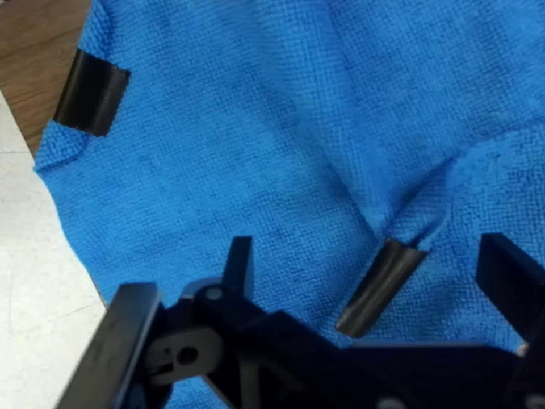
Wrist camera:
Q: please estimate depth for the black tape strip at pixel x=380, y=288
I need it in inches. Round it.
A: That's 7 inches.
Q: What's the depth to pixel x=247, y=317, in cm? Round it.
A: It's 10 centimeters away.
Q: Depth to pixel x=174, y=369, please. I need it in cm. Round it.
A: It's 11 centimeters away.
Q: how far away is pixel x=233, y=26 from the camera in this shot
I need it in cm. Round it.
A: 17 centimeters, roughly.
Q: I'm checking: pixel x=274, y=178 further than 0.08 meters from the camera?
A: Yes
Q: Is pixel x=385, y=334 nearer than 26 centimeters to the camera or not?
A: Yes
